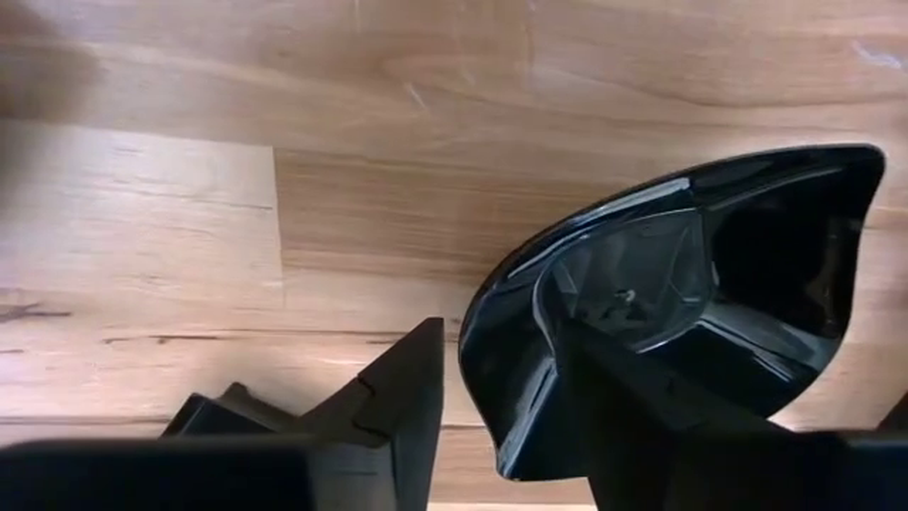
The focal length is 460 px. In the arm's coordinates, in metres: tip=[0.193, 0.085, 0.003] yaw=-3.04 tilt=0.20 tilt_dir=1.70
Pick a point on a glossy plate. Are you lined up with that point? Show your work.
Glossy plate: at (701, 264)
Where the gripper would land: (507, 322)
Gap right in the picture ≈ 0.045 m
Gap up in the picture ≈ 0.015 m
Picture right, in the arm's axes = (cos(yaw), sin(yaw)) = (cos(-3.04), sin(-3.04)) = (-0.995, -0.101)
Picture up, in the arm's axes = (-sin(yaw), cos(yaw)) = (0.101, -0.995)
Move = gap right * picture right + gap up * picture up = 0.045 * (-0.995, -0.101) + 0.015 * (0.101, -0.995) = (-0.043, -0.019) m
Goal = tip + move = (0.193, 0.085) + (-0.043, -0.019) = (0.150, 0.066) m
Distance to move = sqrt((-0.043)^2 + (-0.019)^2) = 0.047 m
Lined up (within 0.02 m)? 0.047 >= 0.02, so no
